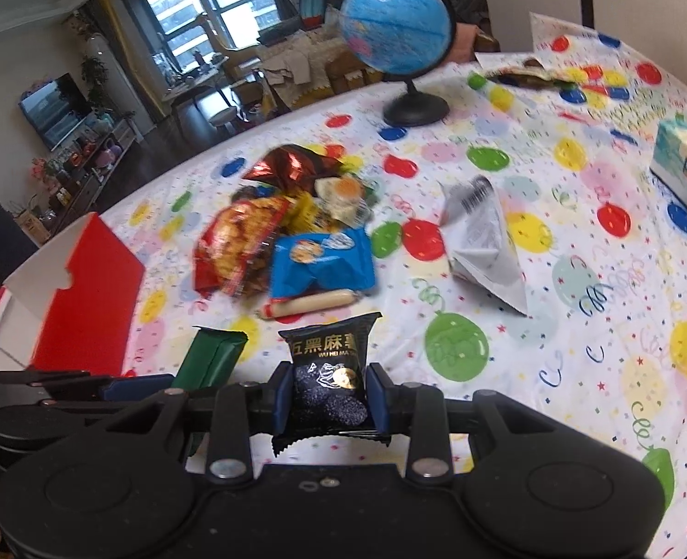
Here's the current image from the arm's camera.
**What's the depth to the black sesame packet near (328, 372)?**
136 mm from the camera.

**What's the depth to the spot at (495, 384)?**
198 mm from the camera.

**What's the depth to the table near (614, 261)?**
219 mm from the camera.

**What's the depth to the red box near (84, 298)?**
276 mm from the camera.

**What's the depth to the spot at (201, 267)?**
311 mm from the camera.

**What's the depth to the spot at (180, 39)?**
3508 mm from the camera.

